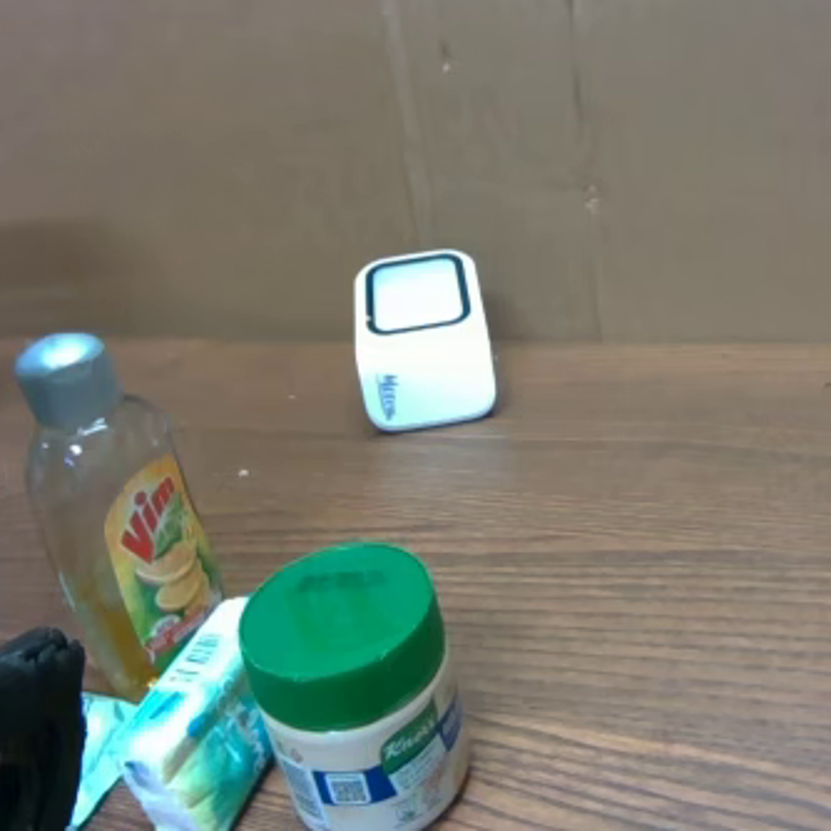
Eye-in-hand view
Prompt: Which side should I shove the yellow bottle at (105, 481) from, right or left, so it slides out of the frame across the more distant side edge?
Response: left

Prompt: Using only one horizontal arrow key, which one, right or left, walks a crosshair from the yellow bottle at (105, 481) onto the jar?
Response: right

